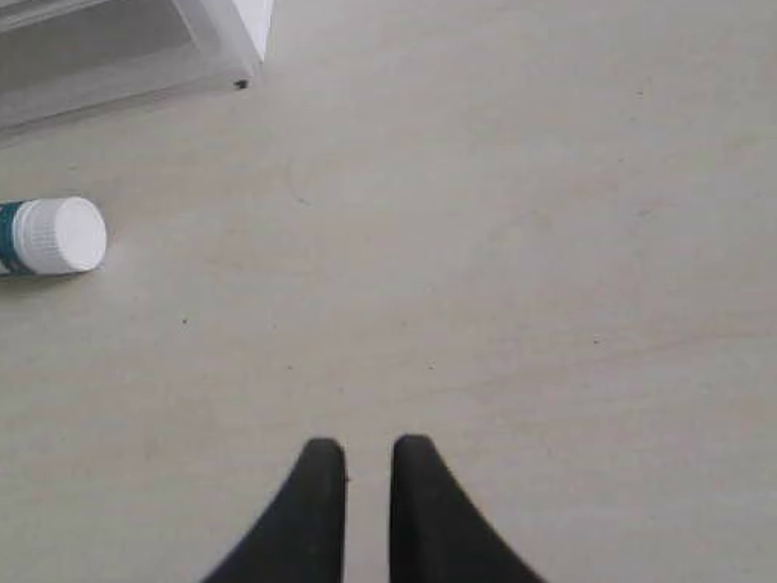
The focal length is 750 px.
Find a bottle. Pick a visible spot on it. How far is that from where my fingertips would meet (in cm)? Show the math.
Where the fingertips would meet: at (366, 488), depth ≈ 12.0 cm
Bottle: at (23, 238), depth ≈ 35.4 cm
Ahead = object depth - fingertip depth = 35.4 - 12.0 = 23.4 cm
Right of the fingertips ≈ -16.1 cm
Down from the fingertips ≈ -5.5 cm
Total distance = sqrt(ahead^2 + right^2 + down^2) = sqrt(23.4^2 + (-16.1)^2 + (-5.5)^2) = 28.9 cm
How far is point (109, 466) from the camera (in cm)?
30.0
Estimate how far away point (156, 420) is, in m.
0.307
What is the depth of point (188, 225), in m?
0.377
